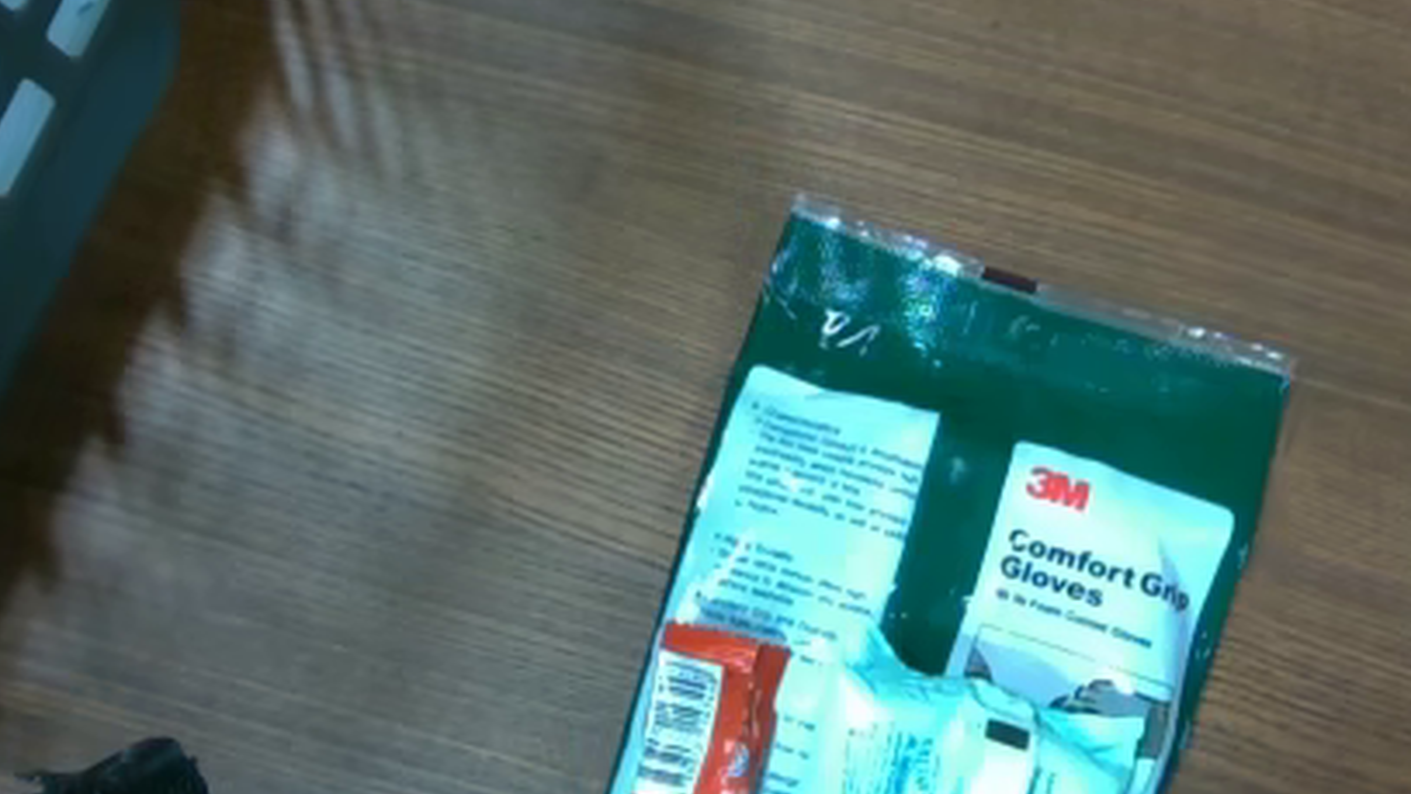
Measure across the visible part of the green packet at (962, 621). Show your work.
Actual size ≈ 13.9 cm
Edges: (687, 533), (1199, 697)
Apparent size = √((1199 - 687)² + (697 - 533)²) = 538 px
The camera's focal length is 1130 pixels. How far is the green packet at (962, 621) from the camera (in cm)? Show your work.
Distance from the camera = focal length · actual size / apparent size = 1130 · 13.9 / 538 = 29.2 cm
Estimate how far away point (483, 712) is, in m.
0.284
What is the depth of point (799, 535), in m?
0.291
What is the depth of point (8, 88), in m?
0.246
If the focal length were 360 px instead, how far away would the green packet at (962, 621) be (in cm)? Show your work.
Distance from the camera = focal length · actual size / apparent size = 360 · 13.9 / 538 = 9.3 cm
